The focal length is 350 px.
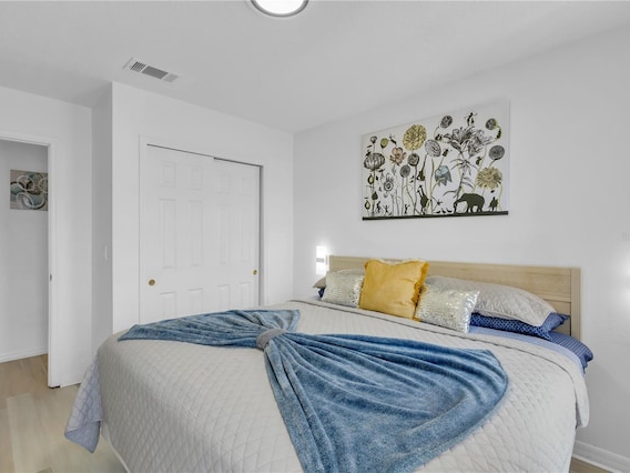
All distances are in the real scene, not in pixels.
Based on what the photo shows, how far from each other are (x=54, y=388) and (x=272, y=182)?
2713 mm

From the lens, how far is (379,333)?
1947 millimetres

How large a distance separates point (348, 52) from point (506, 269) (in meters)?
1.78

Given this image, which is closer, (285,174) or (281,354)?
(281,354)

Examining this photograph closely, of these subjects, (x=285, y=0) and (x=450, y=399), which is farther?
(x=285, y=0)

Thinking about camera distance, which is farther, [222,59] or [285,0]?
[222,59]

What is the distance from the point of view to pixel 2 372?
3.14 metres

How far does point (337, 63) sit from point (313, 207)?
5.36 feet

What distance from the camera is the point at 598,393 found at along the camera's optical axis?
2066mm

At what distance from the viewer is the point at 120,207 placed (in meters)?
2.68

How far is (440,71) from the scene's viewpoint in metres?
2.52

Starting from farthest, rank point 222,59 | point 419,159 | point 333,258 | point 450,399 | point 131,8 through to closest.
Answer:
1. point 333,258
2. point 419,159
3. point 222,59
4. point 131,8
5. point 450,399

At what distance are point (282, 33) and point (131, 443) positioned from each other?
2231mm

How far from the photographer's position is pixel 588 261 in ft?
6.91

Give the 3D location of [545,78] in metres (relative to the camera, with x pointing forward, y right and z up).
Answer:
(2.27, 1.48, 1.02)

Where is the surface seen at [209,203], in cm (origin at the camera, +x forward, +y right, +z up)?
(331, -102, 32)

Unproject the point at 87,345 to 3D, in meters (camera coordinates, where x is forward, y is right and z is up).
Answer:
(3.06, -2.05, -0.98)

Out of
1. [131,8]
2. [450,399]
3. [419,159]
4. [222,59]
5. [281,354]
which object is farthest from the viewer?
[419,159]

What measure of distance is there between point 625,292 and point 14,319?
5.09 meters

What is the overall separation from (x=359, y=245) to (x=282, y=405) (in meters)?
2.33

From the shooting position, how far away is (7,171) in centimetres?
344

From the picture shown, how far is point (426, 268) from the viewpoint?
249cm

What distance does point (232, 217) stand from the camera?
3.51m
